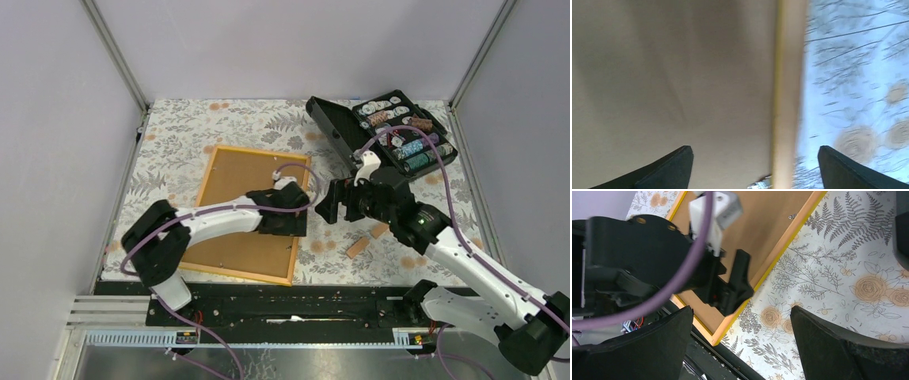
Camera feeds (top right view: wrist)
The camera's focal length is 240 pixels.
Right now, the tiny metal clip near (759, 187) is 2.4 inches from the gripper tips.
